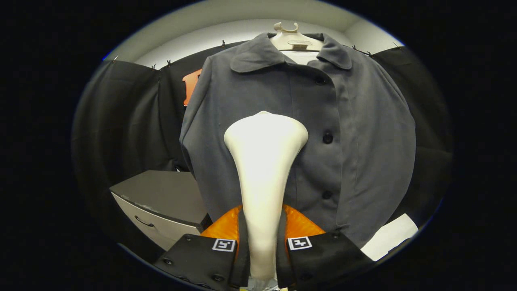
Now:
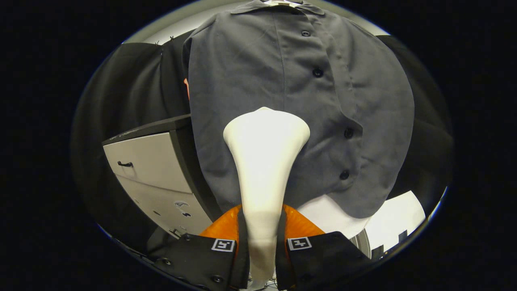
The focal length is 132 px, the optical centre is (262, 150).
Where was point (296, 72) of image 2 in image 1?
[309, 195]
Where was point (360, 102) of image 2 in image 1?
[357, 205]
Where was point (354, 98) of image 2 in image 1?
[352, 205]
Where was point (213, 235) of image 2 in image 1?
on the gripper
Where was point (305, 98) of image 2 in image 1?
[312, 215]
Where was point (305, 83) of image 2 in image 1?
[315, 204]
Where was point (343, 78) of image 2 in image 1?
[349, 191]
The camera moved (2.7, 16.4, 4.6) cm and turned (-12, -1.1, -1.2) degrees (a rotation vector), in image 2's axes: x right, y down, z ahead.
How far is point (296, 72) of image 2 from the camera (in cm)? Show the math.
Same point in image 1: (309, 195)
Lens distortion: too large to triangulate
Depth ≈ 14.7 cm
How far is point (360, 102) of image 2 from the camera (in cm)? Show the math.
Same point in image 1: (357, 205)
Lens distortion: too large to triangulate
Depth ≈ 14.5 cm
